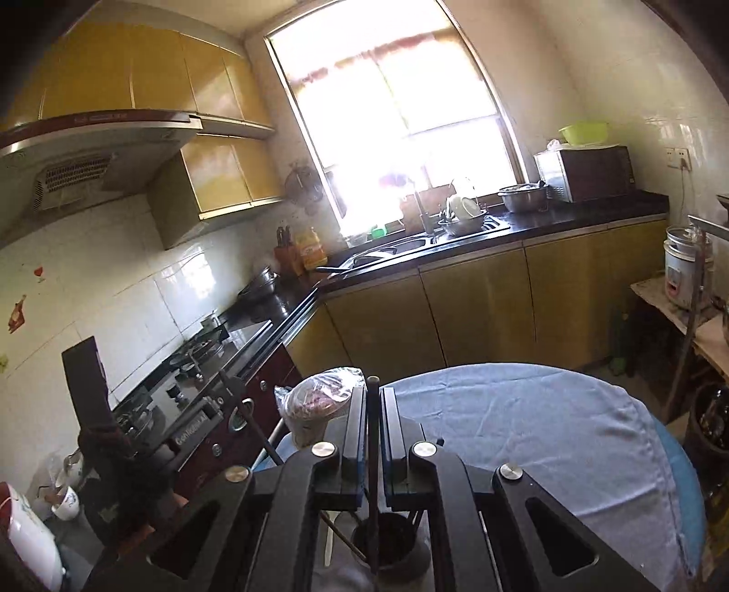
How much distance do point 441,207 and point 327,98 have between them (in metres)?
0.991

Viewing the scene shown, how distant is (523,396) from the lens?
0.483m

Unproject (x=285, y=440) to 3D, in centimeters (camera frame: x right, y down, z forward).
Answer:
(-20.4, 29.1, 61.5)

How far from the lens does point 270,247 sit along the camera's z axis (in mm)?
1704

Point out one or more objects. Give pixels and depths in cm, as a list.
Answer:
- utensil cup (387,542): 26.5 cm
- worktop (524,433): 40.9 cm

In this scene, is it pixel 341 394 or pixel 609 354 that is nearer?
pixel 341 394

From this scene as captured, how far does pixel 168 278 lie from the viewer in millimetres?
1035

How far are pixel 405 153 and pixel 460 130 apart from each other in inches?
14.29

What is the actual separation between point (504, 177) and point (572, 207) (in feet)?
1.770

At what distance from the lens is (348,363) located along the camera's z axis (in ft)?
4.226

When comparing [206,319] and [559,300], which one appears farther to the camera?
[206,319]

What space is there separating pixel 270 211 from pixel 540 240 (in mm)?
1518

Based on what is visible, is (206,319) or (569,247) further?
(206,319)

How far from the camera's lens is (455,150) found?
133.8cm

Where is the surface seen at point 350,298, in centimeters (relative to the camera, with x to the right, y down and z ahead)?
(-7.8, -9.3, 116.8)

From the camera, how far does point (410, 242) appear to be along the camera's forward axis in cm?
133.0

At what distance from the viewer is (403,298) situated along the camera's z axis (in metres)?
1.118

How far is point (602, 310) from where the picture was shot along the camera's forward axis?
91.8cm
